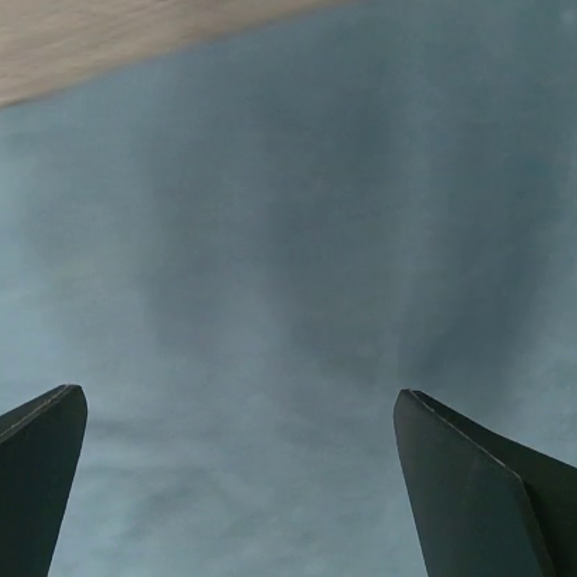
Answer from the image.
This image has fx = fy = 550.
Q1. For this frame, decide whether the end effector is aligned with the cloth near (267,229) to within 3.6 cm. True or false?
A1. True

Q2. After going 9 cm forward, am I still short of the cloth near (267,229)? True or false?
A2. False

